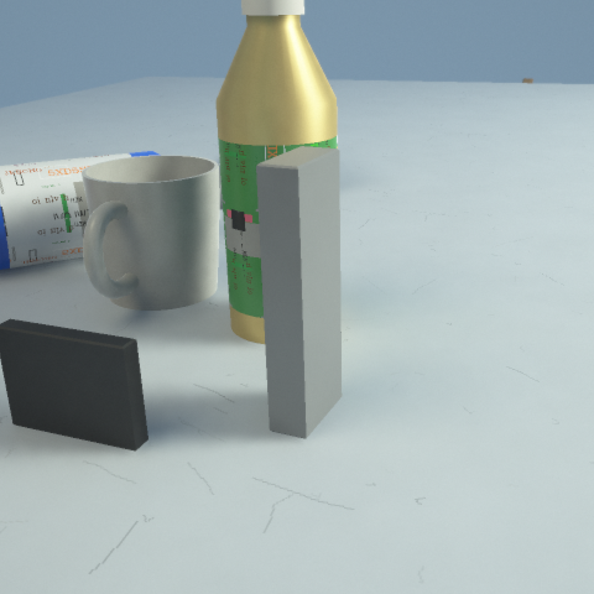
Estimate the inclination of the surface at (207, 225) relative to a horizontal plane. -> 86 degrees.
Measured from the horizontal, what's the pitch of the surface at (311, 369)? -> 90 degrees.
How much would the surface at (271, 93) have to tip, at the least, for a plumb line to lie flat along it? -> 26 degrees.
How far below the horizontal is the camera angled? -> 22 degrees.
